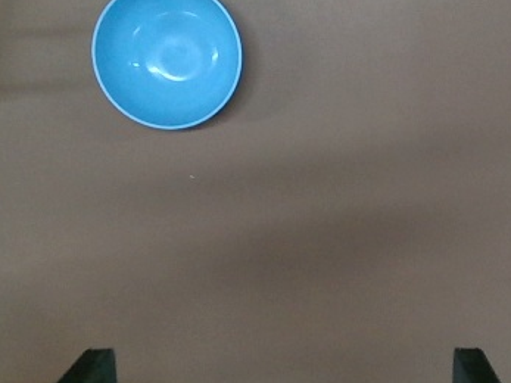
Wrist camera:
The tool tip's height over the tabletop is four hundred twenty-six millimetres.
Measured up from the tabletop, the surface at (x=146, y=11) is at twenty-six millimetres.
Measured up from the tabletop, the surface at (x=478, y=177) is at zero millimetres.
